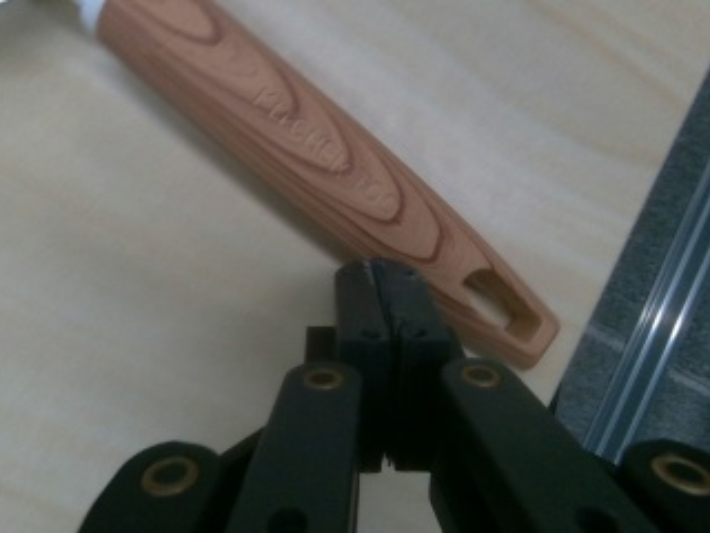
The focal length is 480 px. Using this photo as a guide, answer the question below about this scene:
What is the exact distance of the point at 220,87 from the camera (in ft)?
0.352

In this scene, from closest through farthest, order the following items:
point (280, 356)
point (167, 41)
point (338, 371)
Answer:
point (338, 371), point (167, 41), point (280, 356)

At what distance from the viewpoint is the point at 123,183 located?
111 mm

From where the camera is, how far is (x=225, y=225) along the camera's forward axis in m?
0.119

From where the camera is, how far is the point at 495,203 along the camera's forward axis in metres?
0.135

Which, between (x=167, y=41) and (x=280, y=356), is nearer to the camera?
(x=167, y=41)

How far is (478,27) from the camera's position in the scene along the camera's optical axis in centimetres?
12.7

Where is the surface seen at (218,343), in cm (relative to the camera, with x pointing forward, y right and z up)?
(12.1, -3.5, -2.0)

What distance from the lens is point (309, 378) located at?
0.072 metres

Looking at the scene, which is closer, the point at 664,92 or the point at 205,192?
the point at 205,192

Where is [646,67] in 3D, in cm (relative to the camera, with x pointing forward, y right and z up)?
(14.0, 8.2, 5.6)

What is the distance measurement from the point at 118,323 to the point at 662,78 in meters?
0.162

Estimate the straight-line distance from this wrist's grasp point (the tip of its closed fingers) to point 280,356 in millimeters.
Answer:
30

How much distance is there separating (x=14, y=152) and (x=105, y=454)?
7.7cm

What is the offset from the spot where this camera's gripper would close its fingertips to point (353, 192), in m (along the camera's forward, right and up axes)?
(0.004, -0.003, 0.026)

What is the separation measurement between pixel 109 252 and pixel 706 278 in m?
0.939

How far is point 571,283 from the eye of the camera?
0.141m

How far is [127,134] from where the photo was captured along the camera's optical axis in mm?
110

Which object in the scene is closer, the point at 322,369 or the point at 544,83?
the point at 322,369

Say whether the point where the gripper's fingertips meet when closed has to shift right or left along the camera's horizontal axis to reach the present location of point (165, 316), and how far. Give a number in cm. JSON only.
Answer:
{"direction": "left", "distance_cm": 5.0}

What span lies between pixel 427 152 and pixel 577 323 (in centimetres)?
6.7

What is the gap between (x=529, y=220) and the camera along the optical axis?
137 mm

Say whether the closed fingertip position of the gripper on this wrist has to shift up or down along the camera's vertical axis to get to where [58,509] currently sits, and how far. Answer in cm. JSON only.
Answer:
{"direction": "down", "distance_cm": 5.4}

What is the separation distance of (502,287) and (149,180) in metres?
0.087

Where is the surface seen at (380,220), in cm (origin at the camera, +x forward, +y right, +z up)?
(10.8, 0.5, 1.0)

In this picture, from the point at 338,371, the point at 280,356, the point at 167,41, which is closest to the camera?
the point at 338,371
